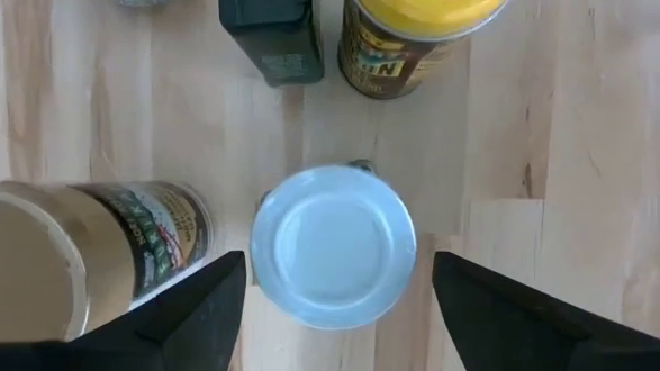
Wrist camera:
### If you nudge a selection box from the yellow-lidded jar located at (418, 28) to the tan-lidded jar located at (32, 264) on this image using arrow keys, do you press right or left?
left

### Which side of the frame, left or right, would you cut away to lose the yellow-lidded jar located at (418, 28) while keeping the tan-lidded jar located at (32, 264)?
right

